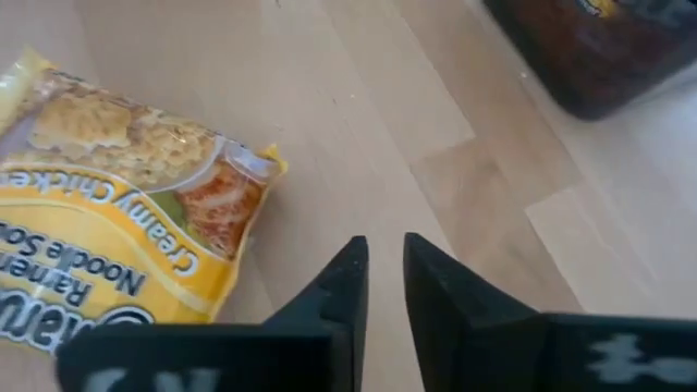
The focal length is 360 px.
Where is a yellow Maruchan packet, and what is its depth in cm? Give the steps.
Position in the image: (134, 191)
Edges: (51, 352), (150, 107)
Apparent size = sqrt((150 - 51)**2 + (352 - 107)**2) = 264 px
Physical size ~ 10.2 cm
Depth = focal length * physical size / apparent size = 360 * 10.2 / 264 = 13.9 cm
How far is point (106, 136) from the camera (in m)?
0.151
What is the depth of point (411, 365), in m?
0.162
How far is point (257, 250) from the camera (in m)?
0.174
